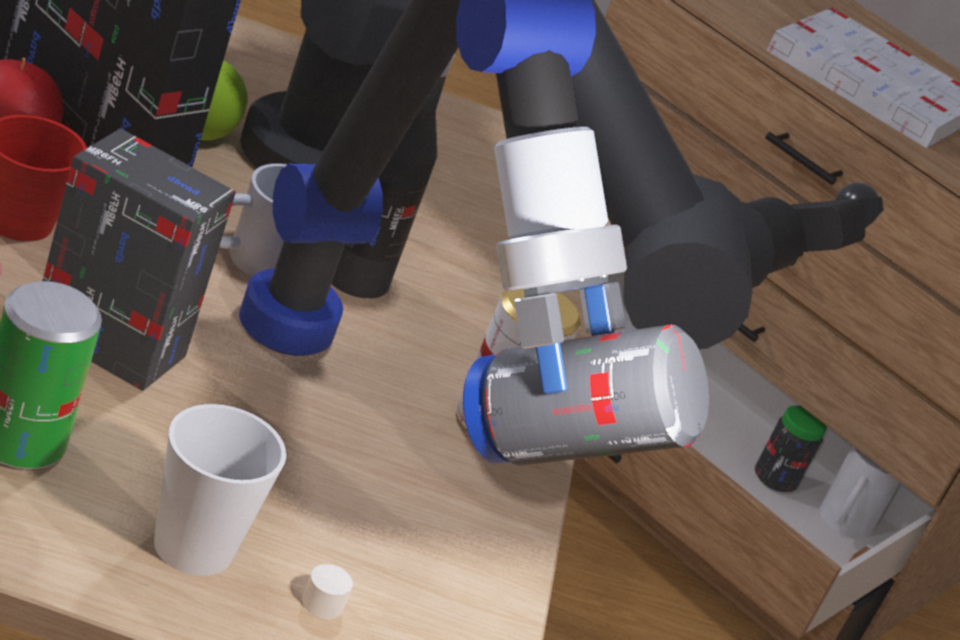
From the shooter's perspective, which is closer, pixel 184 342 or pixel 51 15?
pixel 184 342

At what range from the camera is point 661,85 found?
8.683 ft

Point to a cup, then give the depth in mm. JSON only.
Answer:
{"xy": [208, 502], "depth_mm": 1346}

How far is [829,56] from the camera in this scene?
2.542 m

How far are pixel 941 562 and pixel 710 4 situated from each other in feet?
2.632

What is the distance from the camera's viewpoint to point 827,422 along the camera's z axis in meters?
2.602

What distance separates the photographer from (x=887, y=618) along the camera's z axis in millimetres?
2675

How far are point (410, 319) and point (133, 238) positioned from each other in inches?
12.77

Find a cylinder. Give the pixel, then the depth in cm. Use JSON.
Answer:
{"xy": [327, 591], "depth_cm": 138.9}

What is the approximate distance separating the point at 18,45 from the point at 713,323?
668 mm

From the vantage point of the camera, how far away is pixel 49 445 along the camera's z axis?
1.416 metres

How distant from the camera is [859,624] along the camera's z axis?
2628mm

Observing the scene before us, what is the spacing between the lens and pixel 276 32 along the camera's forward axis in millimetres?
2080

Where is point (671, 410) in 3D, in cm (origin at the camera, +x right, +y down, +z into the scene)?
(11.6, 5.5, 123.5)

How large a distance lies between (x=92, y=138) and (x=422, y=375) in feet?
1.185

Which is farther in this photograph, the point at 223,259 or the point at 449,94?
the point at 449,94

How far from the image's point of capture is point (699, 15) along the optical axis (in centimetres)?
259.7

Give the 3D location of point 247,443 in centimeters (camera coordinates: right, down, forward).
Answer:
(-16.1, 8.5, 140.4)

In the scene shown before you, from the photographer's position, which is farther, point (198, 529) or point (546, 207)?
point (198, 529)
